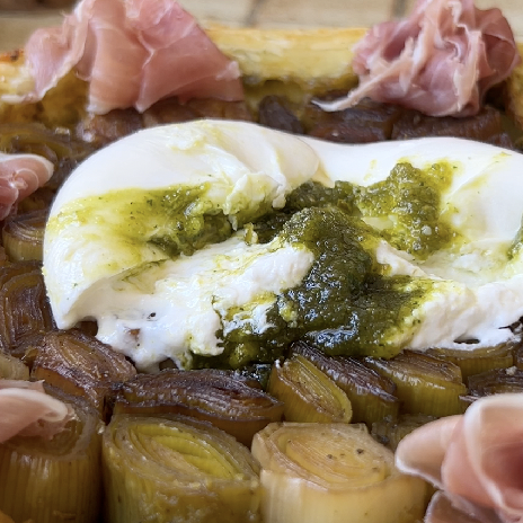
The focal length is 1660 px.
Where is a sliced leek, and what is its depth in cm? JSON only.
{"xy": [335, 492], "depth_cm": 31.9}
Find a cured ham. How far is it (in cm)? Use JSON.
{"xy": [131, 53], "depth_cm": 44.2}
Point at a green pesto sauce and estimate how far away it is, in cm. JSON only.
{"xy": [320, 228], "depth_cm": 36.7}
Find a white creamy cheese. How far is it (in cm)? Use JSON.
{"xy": [255, 275], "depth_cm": 35.8}
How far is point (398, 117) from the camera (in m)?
0.448
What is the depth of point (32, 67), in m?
0.449
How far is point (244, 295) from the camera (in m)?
0.355
